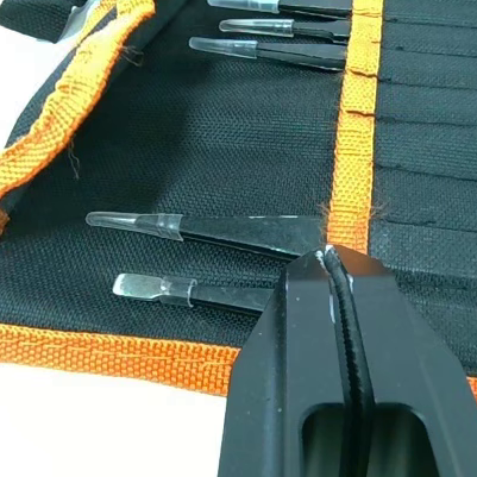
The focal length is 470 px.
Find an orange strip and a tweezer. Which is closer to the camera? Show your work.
Orange strip: pixel (347, 217), depth ≈ 11.1 cm
Tweezer: pixel (324, 56), depth ≈ 14.1 cm
Depths: 11.1 < 14.1
Answer: orange strip
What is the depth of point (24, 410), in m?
0.092
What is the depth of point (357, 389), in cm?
6.0
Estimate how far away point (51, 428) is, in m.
0.090
